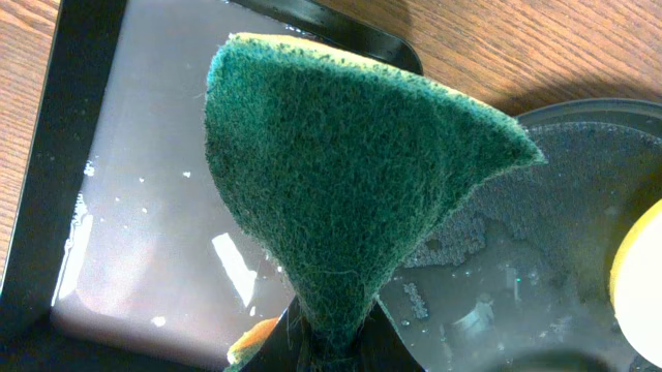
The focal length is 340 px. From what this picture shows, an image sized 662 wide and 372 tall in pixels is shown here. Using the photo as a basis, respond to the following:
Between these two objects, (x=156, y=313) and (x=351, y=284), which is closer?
(x=351, y=284)

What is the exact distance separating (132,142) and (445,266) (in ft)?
0.781

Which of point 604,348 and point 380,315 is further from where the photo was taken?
point 604,348

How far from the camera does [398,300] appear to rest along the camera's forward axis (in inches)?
10.20

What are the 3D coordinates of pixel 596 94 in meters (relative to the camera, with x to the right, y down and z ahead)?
(0.194, -0.068, 0.244)

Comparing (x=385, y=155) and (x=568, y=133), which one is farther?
(x=568, y=133)

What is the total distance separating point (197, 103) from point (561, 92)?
25.5 centimetres

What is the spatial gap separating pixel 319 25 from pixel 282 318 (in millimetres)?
180

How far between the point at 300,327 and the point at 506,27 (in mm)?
245

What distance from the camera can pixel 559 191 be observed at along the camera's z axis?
0.253 m

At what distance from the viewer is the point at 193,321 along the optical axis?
247 millimetres

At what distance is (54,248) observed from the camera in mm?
215

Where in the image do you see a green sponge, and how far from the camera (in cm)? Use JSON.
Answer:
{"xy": [352, 166], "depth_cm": 6.4}

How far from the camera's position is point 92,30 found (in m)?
0.183

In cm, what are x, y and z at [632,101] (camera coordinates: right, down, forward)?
(20.6, -5.9, 22.9)

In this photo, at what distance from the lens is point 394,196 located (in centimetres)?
6.5

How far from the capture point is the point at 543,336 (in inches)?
10.89

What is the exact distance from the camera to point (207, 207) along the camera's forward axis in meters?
0.231
